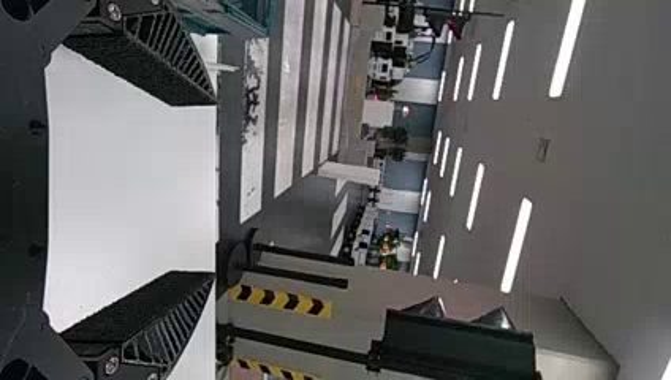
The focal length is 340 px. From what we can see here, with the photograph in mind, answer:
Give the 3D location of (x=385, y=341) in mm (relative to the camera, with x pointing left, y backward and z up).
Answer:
(-249, -1717, -768)

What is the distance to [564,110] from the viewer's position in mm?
3411

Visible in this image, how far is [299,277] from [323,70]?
2977 millimetres

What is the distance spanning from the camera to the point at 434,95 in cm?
1290.3

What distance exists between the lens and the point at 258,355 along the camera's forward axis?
8.933 ft

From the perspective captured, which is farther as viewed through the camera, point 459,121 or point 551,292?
point 459,121

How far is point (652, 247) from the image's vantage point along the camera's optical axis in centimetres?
205.9

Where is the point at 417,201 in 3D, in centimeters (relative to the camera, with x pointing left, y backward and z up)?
(-321.5, -1359.5, -53.3)

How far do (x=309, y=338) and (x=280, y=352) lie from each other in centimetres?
30.7

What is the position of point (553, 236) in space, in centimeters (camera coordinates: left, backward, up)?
(-208.5, -326.8, -46.4)

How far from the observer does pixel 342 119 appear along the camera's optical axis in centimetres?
650.6

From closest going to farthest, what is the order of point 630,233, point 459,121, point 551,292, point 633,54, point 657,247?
point 657,247 → point 630,233 → point 633,54 → point 551,292 → point 459,121

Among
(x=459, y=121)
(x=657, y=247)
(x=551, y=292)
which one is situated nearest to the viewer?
(x=657, y=247)

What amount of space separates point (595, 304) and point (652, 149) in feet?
3.78

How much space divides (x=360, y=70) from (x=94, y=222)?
7.31 meters

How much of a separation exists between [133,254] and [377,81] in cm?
999.6

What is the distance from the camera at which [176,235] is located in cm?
59.2

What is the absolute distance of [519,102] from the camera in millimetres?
4759

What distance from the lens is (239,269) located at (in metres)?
2.60

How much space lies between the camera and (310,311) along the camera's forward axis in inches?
99.25

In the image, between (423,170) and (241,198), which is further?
(423,170)

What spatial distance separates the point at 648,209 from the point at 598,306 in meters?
0.79

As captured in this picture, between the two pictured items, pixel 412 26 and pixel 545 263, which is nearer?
pixel 545 263
